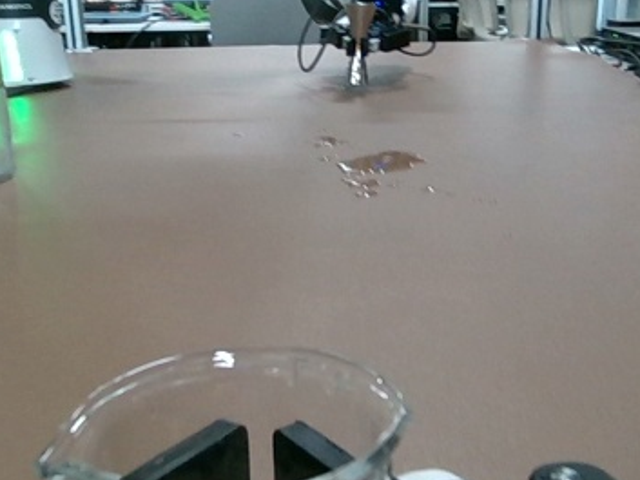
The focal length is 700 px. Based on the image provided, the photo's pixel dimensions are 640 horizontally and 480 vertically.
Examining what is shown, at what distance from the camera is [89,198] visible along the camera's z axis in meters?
0.57

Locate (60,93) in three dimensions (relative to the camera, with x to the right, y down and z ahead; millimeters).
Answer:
(-411, -233, 1088)

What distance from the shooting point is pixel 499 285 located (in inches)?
15.95

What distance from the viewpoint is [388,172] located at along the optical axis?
62.3 centimetres

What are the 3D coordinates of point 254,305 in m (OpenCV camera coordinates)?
(-0.036, 0.035, 0.389)

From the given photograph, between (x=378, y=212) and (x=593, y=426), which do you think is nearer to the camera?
(x=593, y=426)

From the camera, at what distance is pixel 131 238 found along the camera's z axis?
0.49 m

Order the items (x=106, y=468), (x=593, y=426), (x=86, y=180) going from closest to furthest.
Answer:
1. (x=106, y=468)
2. (x=593, y=426)
3. (x=86, y=180)

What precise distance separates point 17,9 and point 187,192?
666 mm

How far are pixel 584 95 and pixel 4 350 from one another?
34.00 inches

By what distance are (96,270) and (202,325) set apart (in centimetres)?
10.6

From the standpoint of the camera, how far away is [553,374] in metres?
0.32

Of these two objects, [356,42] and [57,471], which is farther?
[356,42]

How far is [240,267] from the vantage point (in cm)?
43.8

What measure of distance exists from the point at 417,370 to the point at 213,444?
19.8cm

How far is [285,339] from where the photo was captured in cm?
35.2

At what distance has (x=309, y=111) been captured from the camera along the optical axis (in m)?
0.91

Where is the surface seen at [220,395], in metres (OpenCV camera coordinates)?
(-0.024, 0.037, 0.172)

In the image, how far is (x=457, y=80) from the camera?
3.664 feet

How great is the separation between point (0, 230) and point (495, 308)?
1.155 feet

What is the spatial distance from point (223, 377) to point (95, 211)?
39.7 cm

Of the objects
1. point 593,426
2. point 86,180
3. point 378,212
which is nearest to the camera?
point 593,426

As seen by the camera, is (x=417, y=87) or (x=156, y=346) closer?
(x=156, y=346)
